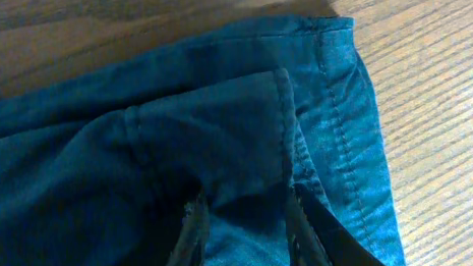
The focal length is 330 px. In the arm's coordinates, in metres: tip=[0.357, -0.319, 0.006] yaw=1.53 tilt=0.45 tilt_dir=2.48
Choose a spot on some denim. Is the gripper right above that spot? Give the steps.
Denim: pixel (174, 129)
Spot straight below the gripper: (240, 194)
Error right in the image ≈ -0.020 m
Error up in the image ≈ 0.020 m
Image right, in the arm's axes = (cos(yaw), sin(yaw)) = (cos(1.53), sin(1.53)) = (0.041, 0.999)
Image up, in the arm's axes = (-sin(yaw), cos(yaw)) = (-0.999, 0.041)
Move = error right × image right + error up × image up = -0.020 × (0.041, 0.999) + 0.020 × (-0.999, 0.041) = (-0.021, -0.019) m
Target = tip + move = (0.357, -0.319) + (-0.021, -0.019) = (0.336, -0.338) m
Length of the move = √((-0.021)² + (-0.019)²) = 0.028 m
Lined up (within 0.02 m)? 0.028 ≥ 0.02, so no
